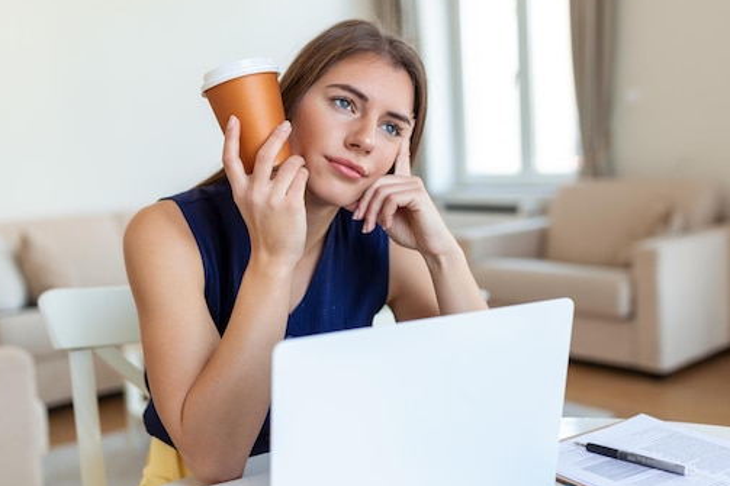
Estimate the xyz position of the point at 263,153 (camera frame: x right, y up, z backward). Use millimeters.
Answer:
(-114, 101, -949)

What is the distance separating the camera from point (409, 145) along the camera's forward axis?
1.28 metres

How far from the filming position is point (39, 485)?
6.91 feet

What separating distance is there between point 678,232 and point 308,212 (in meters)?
3.13

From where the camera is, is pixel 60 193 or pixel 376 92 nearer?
pixel 376 92

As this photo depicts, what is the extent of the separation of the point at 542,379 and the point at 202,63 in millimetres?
4731

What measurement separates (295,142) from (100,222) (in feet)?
11.9

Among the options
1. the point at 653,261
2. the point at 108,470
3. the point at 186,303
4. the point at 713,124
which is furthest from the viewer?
the point at 713,124

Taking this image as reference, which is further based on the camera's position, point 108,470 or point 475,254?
point 475,254

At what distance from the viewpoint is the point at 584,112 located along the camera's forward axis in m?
4.72

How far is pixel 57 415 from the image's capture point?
11.9 ft

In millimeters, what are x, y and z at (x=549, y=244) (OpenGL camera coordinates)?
(995, -8, -4539)

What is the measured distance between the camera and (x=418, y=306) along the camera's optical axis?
1298 millimetres

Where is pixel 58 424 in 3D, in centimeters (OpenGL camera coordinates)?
(-127, -75, -350)

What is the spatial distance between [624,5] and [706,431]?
3.97 m

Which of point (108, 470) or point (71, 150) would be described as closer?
point (108, 470)

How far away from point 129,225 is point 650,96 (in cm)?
397

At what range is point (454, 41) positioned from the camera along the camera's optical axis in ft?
19.1

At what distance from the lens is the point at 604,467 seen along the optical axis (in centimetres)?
91

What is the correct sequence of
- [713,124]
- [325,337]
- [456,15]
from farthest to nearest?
1. [456,15]
2. [713,124]
3. [325,337]

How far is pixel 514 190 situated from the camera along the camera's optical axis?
551 cm

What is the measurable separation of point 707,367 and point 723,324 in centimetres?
24

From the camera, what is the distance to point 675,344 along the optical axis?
3.56 m
